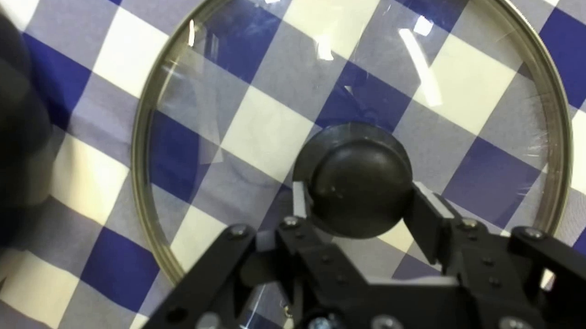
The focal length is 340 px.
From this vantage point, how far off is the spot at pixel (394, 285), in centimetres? Around 9.8 cm.
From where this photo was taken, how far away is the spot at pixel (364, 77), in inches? It's roughly 7.6 in from the lens.
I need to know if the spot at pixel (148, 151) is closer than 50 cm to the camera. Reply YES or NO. YES
